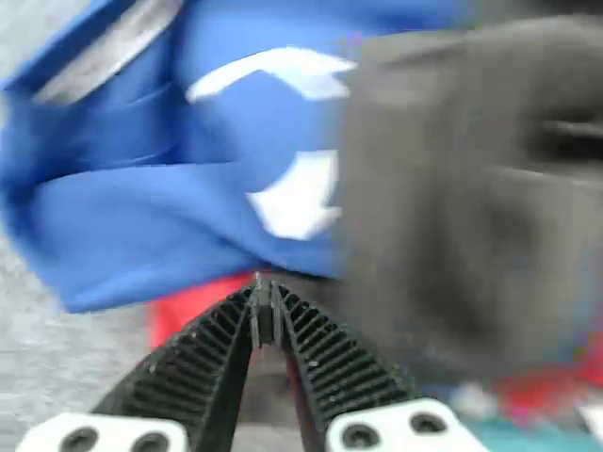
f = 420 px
**Question:** how far away is the spot at pixel (234, 218) from the camera in this shot
Use a full sentence.
**Answer:** The range from the camera to the spot at pixel (234, 218) is 0.172 m.

**Question:** Estimate the distance from the camera to the spot at pixel (87, 126). Use a full sentence.
**Answer:** The image puts the spot at pixel (87, 126) at a depth of 0.198 m.

**Question:** How far away does the spot at pixel (280, 132) sit from the point where this was shot? Use a full sentence.
**Answer:** Measured from the camera, the spot at pixel (280, 132) is 0.163 m away.

**Question:** Is the spot at pixel (334, 431) or the spot at pixel (13, 219) the nearer one? Use a full sentence.
**Answer:** Between the spot at pixel (334, 431) and the spot at pixel (13, 219), the one more in the foreground is the spot at pixel (334, 431).

**Question:** What depth does the camera see the spot at pixel (428, 25) at? Use a full sentence.
**Answer:** In this image, the depth of the spot at pixel (428, 25) is roughly 0.190 m.

**Question:** How far into the scene is the spot at pixel (43, 353), counting from the camera? Use a full sentence.
**Answer:** The spot at pixel (43, 353) has a depth from the camera of 0.206 m.

**Question:** I'm wondering how far the spot at pixel (234, 218) is from the spot at pixel (13, 219). Use a full sentence.
**Answer:** The spot at pixel (234, 218) lies at a distance from the spot at pixel (13, 219) of about 0.105 m.

